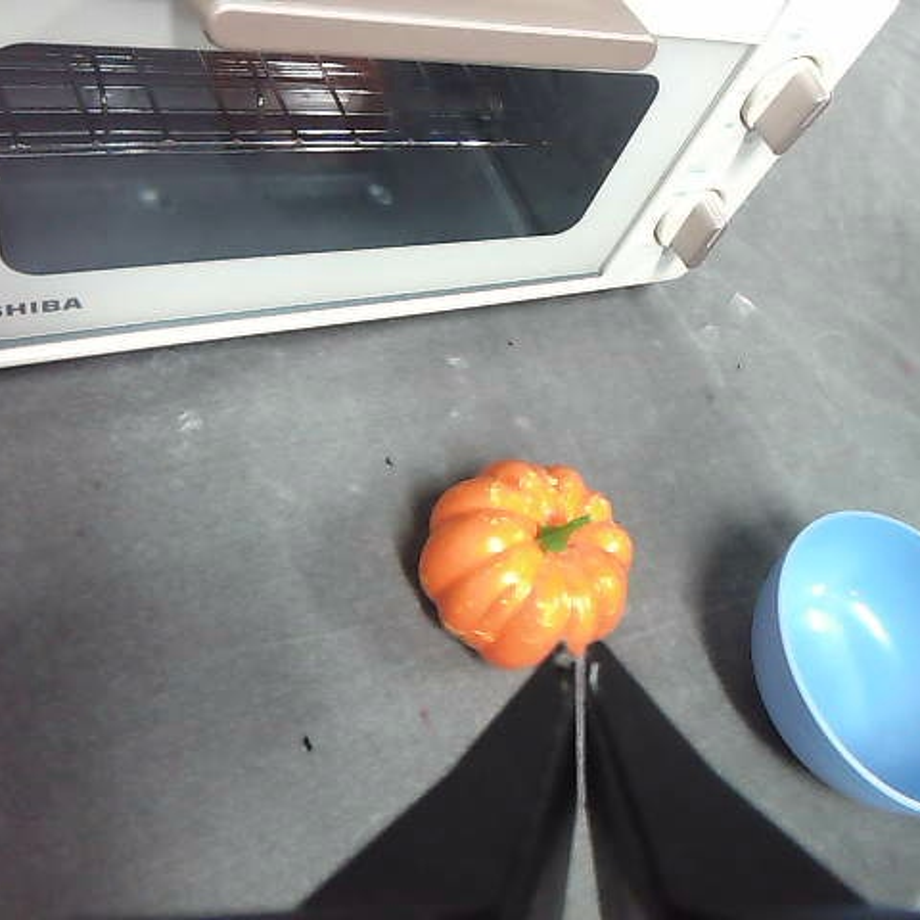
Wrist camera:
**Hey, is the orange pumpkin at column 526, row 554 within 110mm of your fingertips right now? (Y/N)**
N

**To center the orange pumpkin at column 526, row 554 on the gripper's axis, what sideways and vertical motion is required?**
left by 22mm; down by 76mm

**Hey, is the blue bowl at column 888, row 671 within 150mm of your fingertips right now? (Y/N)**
N

